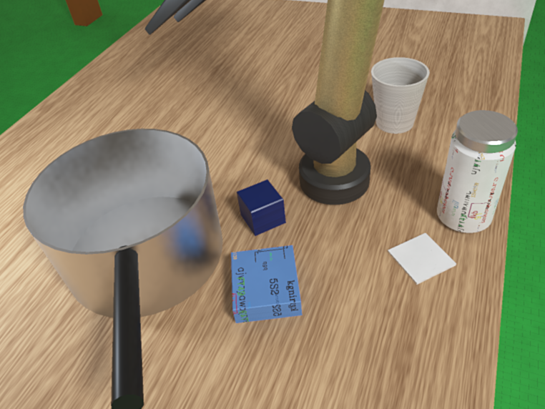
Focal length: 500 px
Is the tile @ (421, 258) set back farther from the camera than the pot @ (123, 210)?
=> no
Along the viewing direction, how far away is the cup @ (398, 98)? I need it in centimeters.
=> 69.4 cm
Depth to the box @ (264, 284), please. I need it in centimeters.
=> 53.6 cm
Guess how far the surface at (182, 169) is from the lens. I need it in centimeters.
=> 63.5 cm
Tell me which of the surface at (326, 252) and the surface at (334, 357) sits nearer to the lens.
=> the surface at (334, 357)
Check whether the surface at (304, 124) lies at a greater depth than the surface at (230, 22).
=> no
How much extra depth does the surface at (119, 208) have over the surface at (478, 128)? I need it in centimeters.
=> 15.8 cm
